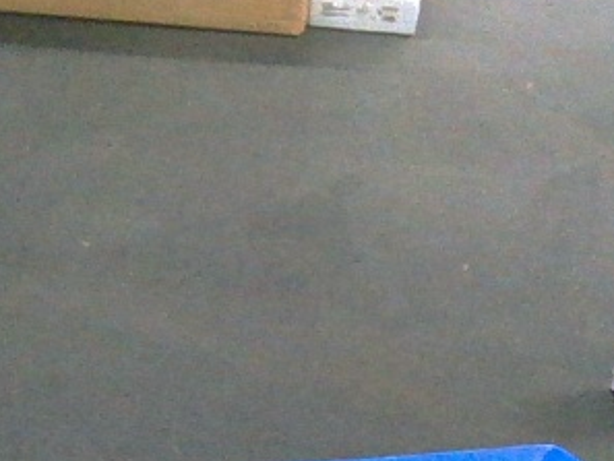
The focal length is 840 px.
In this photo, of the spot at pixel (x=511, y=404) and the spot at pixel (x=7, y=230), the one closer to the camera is the spot at pixel (x=511, y=404).
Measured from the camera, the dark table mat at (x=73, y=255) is 23.9 inches away.
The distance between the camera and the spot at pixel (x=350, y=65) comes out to 40.2 inches.
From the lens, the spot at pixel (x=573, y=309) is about 23.3 inches away.
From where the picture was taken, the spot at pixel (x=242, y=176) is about 29.3 inches away.
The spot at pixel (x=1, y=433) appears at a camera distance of 17.2 inches.
